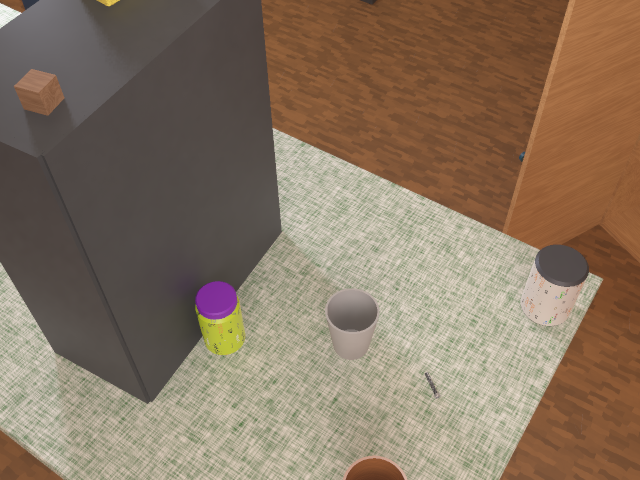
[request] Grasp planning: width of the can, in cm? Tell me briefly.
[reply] About 7.0 cm.
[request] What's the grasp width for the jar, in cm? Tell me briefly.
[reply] 5.8 cm, roughly.
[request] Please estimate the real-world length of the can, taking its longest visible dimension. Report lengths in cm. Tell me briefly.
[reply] I'd guess 12.5 cm.
